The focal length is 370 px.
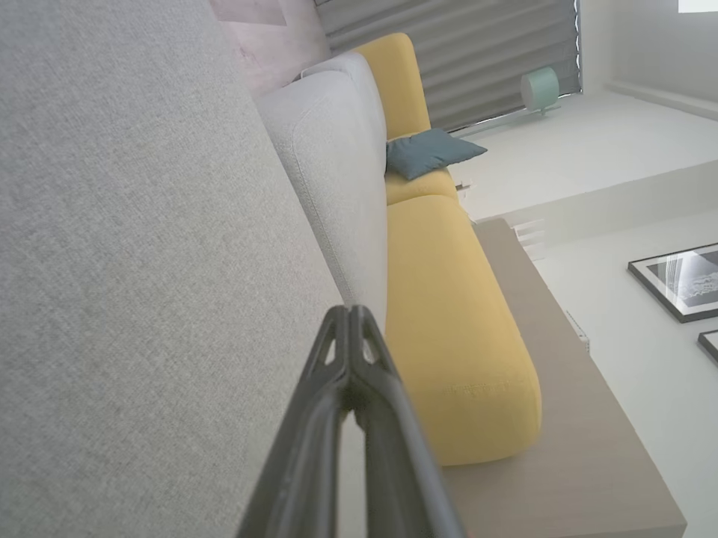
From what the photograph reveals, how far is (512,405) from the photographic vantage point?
0.79 metres

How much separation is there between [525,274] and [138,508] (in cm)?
159.2

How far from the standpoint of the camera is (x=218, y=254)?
235mm

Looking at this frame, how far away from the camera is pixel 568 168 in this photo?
7.272ft

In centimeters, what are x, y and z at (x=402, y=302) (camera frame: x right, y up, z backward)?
(12.7, -9.9, -106.7)

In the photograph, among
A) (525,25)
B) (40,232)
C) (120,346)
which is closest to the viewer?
(40,232)

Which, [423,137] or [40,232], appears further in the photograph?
[423,137]

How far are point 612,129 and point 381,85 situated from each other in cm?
158.9

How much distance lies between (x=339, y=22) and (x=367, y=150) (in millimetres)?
2696

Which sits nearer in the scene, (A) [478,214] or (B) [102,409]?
(B) [102,409]

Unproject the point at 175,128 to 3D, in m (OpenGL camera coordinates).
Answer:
(-0.115, 0.089, -0.228)

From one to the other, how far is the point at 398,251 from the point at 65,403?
1234mm

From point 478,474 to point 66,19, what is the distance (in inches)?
42.82

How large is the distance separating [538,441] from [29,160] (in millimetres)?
1123

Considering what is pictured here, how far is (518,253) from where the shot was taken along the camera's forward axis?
1675 millimetres

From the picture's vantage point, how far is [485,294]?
1.03 metres

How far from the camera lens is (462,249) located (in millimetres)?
1256

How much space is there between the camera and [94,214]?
0.16 meters

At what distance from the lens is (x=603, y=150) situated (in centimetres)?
226.6

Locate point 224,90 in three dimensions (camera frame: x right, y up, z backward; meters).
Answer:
(-0.117, 0.154, -0.316)

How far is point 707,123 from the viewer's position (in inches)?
84.18

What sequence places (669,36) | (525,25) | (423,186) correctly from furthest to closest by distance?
(525,25) > (669,36) > (423,186)

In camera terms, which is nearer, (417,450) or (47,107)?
(417,450)
